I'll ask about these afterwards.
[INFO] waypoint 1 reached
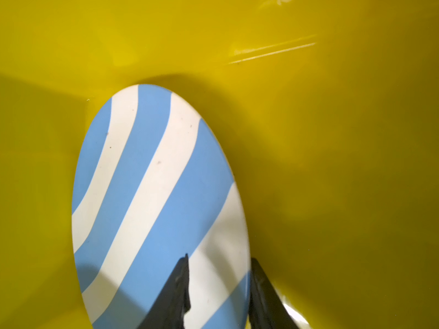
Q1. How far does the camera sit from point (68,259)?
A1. 19.1 cm

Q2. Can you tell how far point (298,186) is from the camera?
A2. 9.6 cm

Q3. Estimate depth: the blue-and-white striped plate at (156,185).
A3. 13.2 cm

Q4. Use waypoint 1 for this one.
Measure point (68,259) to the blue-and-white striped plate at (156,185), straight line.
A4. 15.0 cm

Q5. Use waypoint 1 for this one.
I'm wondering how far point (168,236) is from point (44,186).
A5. 14.2 cm

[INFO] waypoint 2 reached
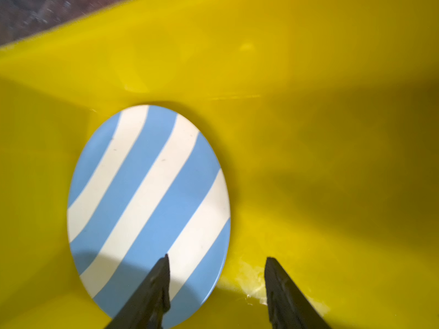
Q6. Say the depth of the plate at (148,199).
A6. 18.3 cm

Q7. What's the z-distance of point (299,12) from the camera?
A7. 7.9 cm

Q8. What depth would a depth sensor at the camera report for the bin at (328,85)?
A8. 13.5 cm

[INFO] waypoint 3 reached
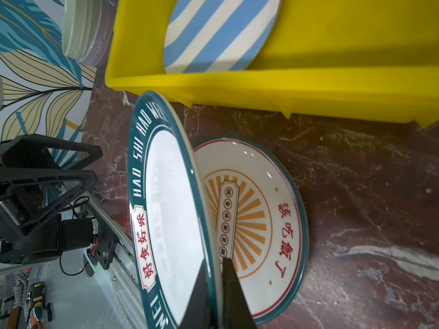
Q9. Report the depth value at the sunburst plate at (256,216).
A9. 21.2 cm

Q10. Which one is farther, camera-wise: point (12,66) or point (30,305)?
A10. Point (30,305)

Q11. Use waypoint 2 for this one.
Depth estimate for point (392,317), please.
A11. 12.2 cm

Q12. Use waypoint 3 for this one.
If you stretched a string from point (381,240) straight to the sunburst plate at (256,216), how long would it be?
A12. 10.8 cm

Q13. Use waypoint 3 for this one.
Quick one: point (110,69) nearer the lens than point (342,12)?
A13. No

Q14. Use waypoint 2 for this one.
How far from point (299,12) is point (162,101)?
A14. 14.1 cm

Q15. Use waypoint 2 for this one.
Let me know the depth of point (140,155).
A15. 19.0 cm

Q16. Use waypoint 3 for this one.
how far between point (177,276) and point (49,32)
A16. 71.5 cm

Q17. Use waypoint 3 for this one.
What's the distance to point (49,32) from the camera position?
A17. 50.6 cm

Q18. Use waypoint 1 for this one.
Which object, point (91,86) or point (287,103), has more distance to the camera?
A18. Point (91,86)

